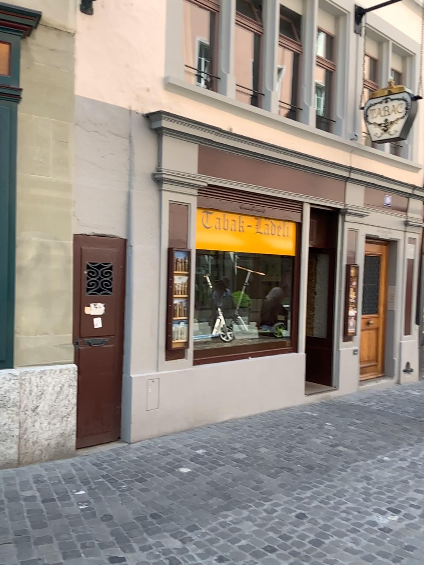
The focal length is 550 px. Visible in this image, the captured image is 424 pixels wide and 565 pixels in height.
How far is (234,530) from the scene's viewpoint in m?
3.48

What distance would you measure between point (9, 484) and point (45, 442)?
21.4 inches

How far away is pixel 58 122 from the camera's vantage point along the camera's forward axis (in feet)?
15.3

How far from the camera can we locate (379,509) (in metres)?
3.91

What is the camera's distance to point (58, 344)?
4.68m

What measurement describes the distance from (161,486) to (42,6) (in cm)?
394

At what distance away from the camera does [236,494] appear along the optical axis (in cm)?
405

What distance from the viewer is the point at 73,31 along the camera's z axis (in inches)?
187

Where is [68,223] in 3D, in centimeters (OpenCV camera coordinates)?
(-122, -51, 474)

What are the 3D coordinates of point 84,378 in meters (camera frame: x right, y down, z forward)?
(-1.13, 0.85, 4.88)

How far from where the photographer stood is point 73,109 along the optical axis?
4775 millimetres

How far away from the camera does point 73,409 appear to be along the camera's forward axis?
15.4 feet

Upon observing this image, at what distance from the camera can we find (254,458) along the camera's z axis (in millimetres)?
4840

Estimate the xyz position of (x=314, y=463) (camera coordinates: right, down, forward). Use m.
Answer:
(0.90, 1.58, 4.78)

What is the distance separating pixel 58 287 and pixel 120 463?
1559 millimetres
